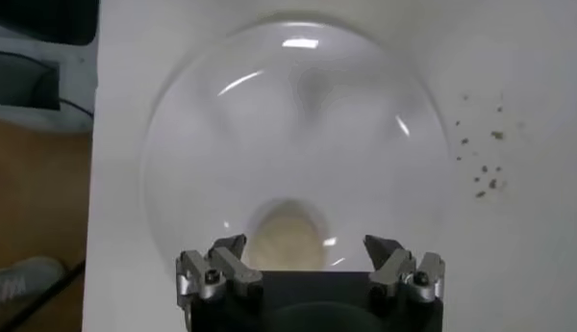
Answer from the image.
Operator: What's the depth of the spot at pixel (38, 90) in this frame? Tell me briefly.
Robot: The camera is 801 millimeters from the spot at pixel (38, 90).
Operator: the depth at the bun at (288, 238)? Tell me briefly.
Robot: About 342 millimeters.
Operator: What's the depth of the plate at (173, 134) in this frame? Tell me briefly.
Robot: 313 millimeters.
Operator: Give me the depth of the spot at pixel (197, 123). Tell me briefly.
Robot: About 320 millimeters from the camera.
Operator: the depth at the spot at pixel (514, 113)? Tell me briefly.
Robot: About 360 millimeters.
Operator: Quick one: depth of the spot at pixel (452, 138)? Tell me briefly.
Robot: Its depth is about 355 millimeters.
